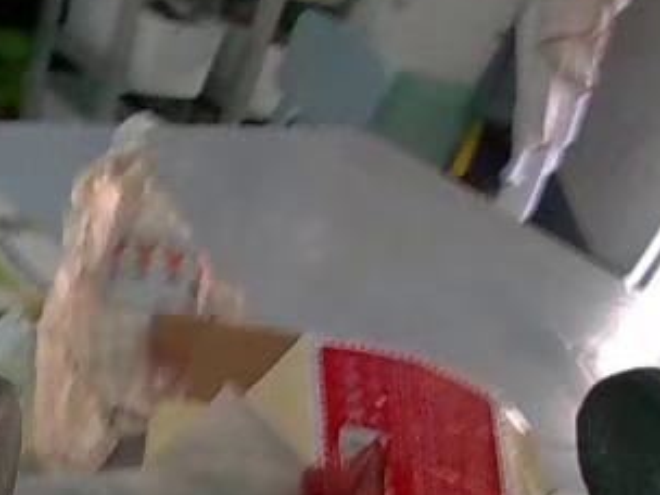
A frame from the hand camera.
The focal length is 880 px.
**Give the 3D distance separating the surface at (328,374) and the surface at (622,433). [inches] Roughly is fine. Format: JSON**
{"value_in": 7}

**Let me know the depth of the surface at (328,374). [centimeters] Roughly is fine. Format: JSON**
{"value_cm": 28}

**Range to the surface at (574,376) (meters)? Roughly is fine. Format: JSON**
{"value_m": 0.50}

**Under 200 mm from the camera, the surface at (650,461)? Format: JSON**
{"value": true}

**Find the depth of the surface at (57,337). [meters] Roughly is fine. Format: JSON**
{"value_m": 0.24}

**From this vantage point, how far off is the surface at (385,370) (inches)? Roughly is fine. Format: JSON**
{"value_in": 11}

